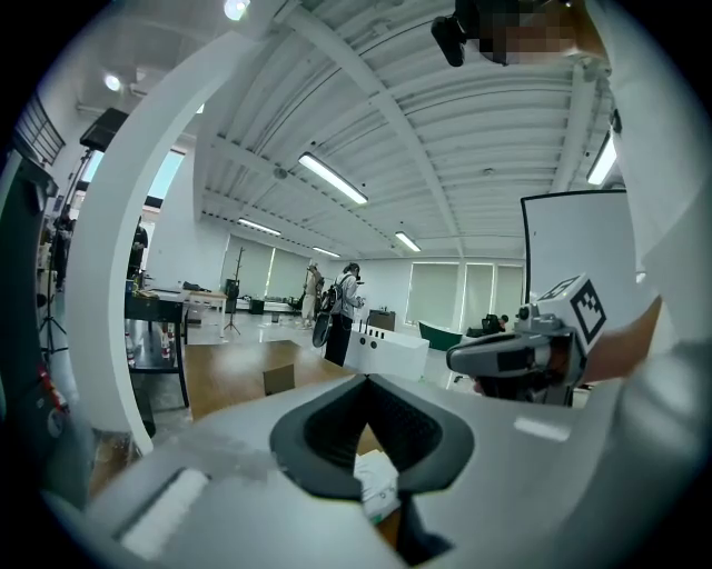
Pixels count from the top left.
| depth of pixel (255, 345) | 0.8 metres |
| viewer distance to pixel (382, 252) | 4.9 metres |
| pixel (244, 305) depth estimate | 4.7 metres |
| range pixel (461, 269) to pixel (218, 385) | 5.0 metres |
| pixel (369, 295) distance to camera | 5.2 metres |
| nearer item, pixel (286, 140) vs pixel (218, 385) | pixel (218, 385) |
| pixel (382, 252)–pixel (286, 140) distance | 3.7 metres |
